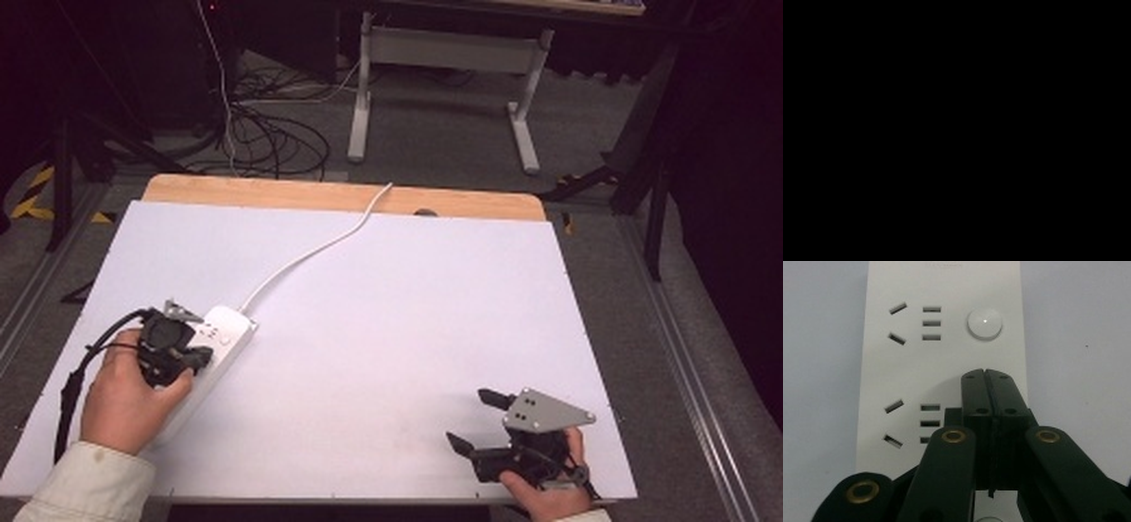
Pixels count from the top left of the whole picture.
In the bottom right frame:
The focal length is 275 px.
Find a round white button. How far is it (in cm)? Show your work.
Position in the image: (985, 322)
Endpoints: (967, 323), (1001, 323)
Apparent size = 1001 - 967 = 34 px
Real size: about 1.4 cm
Depth = focal length * real size / apparent size = 275 * 1.4 / 34 = 11.3 cm
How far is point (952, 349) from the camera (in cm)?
11.3
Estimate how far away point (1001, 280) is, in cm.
11.9
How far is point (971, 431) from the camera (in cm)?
7.5
